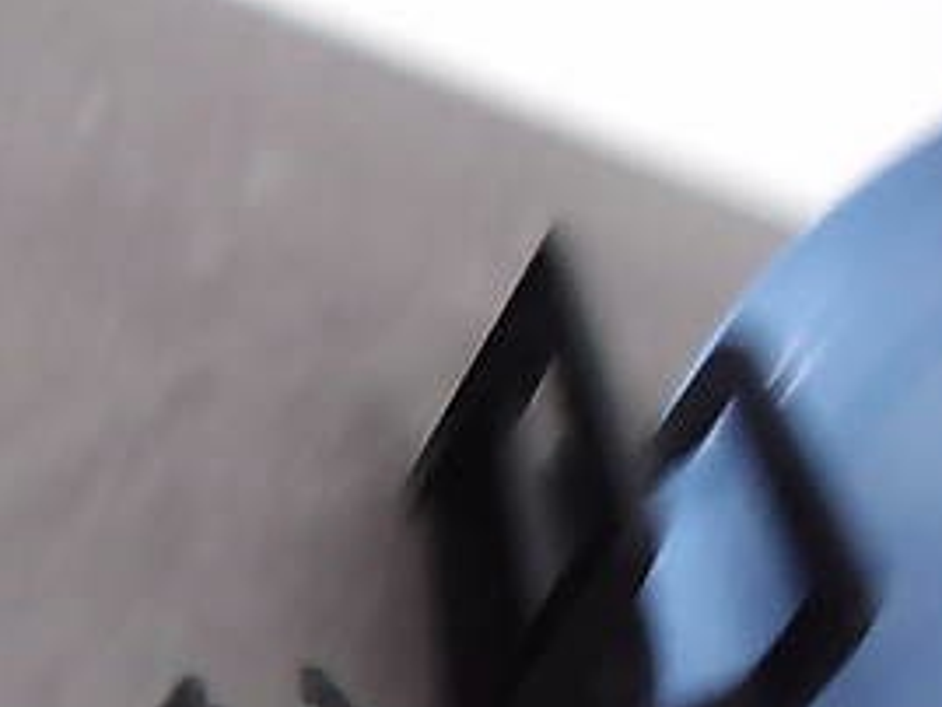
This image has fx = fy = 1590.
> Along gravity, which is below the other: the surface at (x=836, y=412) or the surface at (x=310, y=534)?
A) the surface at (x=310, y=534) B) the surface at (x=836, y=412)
A
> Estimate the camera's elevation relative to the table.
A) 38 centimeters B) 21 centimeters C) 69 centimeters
B
